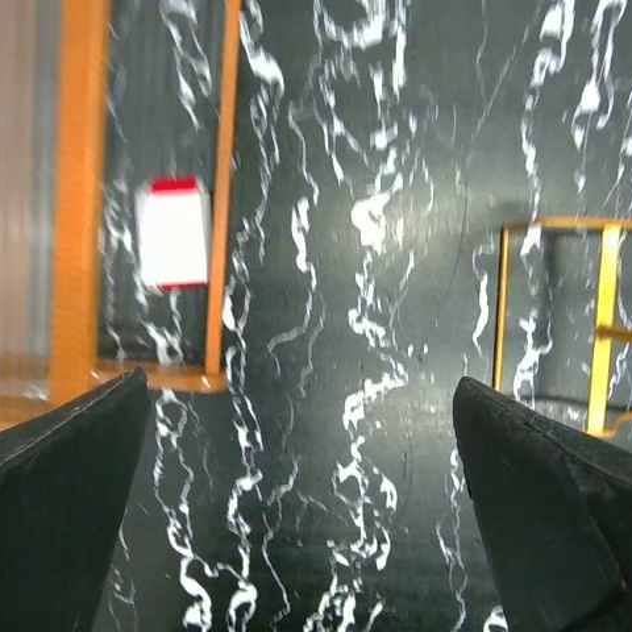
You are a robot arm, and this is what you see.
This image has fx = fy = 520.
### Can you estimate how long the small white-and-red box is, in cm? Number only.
8.1

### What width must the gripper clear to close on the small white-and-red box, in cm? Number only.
5.4

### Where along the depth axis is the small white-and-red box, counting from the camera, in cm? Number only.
37.6

